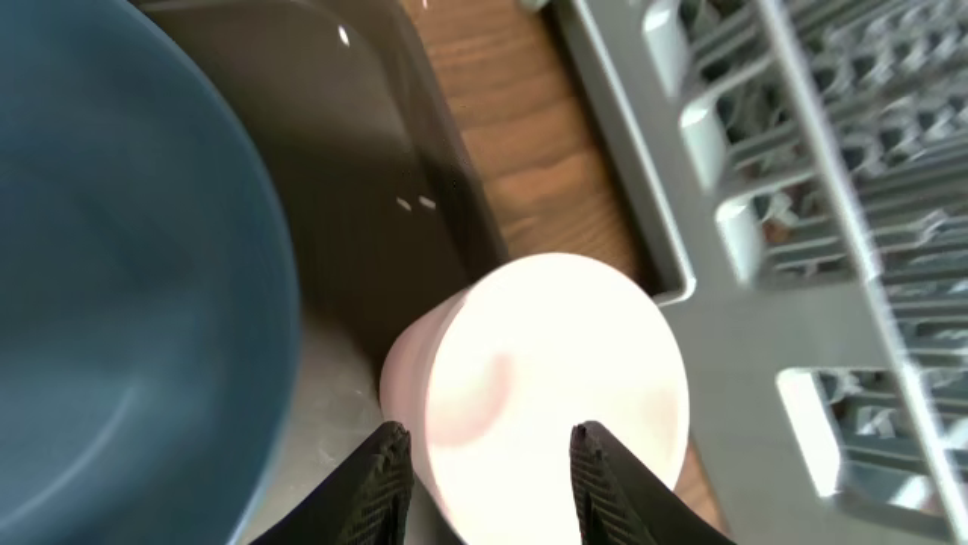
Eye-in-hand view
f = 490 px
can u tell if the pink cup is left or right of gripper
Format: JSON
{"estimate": "right"}
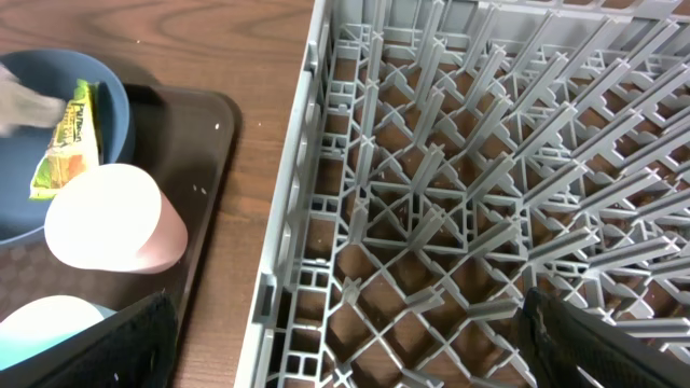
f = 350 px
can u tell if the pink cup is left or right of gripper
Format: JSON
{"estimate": "left"}
